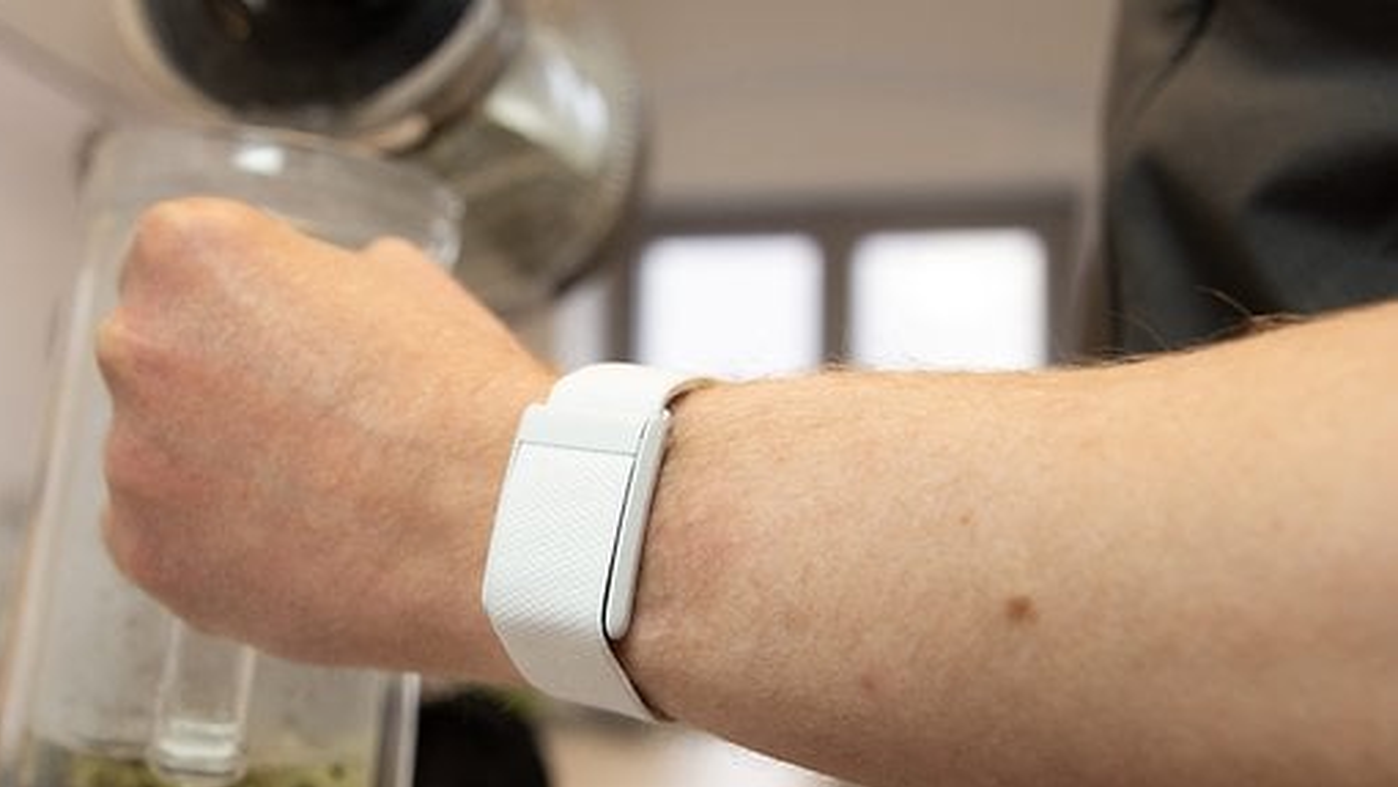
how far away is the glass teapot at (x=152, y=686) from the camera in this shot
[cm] 60.4 centimetres.
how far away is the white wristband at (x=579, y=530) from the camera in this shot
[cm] 49.9 centimetres.
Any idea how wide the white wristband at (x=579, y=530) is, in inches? 1.2 inches.
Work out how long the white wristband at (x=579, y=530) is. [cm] 6.6 centimetres.
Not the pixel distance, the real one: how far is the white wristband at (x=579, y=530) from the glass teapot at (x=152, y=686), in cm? 15.0 centimetres.
